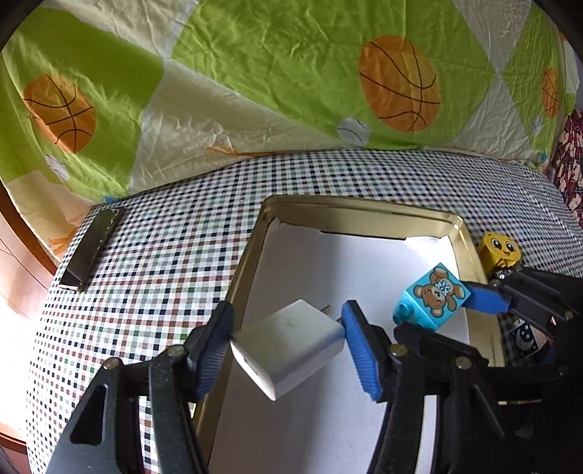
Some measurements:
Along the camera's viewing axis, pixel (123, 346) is 161 mm out.
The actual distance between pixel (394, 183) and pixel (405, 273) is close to 158 mm.
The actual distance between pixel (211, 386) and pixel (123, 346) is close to 165 mm.
